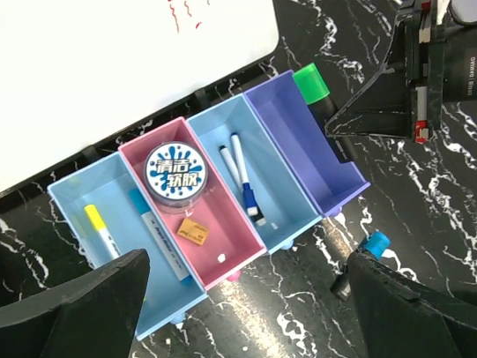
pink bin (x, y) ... (235, 231)
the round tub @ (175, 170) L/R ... left
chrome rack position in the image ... not in this picture
